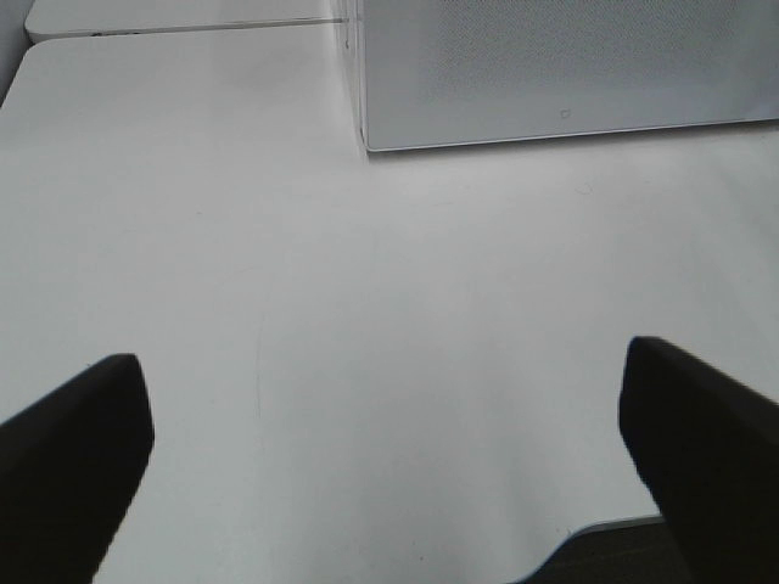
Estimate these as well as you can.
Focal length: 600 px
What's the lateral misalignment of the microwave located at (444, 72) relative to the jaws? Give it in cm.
right by 5.1 centimeters
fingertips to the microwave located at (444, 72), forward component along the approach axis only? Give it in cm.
about 39.2 centimeters
